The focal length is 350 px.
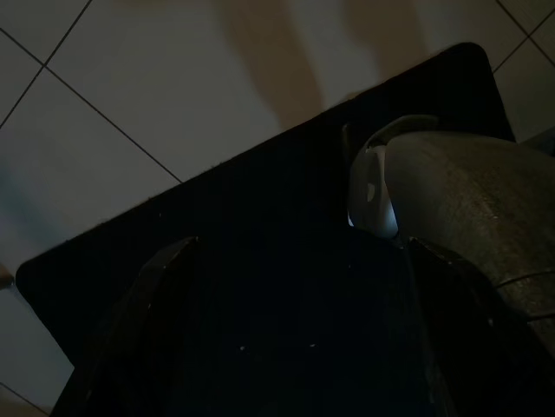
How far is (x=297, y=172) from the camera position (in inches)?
22.88

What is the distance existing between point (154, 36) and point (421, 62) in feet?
1.37

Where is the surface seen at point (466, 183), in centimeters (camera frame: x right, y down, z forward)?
(7.9, -1.1, 14.6)

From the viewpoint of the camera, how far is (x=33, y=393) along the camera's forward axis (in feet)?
2.19

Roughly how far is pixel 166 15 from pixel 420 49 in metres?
0.39

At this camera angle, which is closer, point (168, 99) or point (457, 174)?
point (457, 174)

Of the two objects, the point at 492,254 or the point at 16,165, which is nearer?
the point at 492,254

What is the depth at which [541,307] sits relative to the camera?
0.10 meters

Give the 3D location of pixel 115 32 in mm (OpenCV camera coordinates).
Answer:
(-248, -276, 541)

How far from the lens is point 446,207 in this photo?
148 millimetres

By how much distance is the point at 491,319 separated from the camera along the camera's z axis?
2.77 inches

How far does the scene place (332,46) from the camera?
54.7cm

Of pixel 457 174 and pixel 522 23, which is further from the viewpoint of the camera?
pixel 522 23

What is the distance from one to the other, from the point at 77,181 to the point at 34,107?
131 millimetres

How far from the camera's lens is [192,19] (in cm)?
53.6

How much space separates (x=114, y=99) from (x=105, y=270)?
0.958 feet

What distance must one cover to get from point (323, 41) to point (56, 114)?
1.451 feet

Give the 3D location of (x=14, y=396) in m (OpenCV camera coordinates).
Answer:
(-0.498, 0.351, 0.672)

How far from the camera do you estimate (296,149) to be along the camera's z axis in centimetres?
57.3

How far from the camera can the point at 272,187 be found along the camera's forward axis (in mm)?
586

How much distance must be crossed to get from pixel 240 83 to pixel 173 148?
0.498 ft
